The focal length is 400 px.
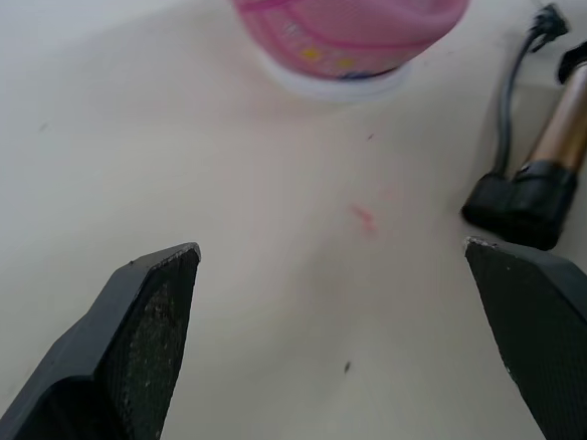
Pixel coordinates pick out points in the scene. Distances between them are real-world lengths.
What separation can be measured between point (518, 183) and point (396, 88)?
0.399 ft

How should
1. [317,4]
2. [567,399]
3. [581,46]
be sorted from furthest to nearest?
1. [581,46]
2. [317,4]
3. [567,399]

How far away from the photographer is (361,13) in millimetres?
206

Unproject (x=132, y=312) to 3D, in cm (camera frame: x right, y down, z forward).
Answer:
(-2.6, 1.5, 6.4)

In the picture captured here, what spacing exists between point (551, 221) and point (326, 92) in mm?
168

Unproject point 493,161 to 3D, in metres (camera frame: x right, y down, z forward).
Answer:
(0.132, -0.039, 0.259)

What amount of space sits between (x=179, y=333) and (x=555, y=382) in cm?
7.3

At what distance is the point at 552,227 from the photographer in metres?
0.20

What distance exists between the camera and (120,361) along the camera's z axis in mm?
60

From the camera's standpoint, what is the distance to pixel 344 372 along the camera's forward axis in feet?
0.51

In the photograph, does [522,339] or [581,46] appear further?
[581,46]

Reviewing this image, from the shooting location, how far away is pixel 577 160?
8.80 inches

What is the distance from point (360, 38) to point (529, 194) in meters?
0.13

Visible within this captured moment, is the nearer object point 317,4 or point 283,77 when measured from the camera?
point 317,4

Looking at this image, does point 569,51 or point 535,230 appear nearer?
point 535,230

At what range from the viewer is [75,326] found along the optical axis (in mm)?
63

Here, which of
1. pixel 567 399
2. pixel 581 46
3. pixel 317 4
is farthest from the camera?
pixel 581 46

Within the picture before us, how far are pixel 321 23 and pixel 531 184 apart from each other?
145 millimetres

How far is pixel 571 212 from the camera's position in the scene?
0.778ft

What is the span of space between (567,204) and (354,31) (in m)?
0.15

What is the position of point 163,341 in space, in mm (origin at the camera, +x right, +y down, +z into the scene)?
(-25, 23, 76)

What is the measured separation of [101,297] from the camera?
69 mm

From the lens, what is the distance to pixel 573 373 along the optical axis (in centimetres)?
6.4
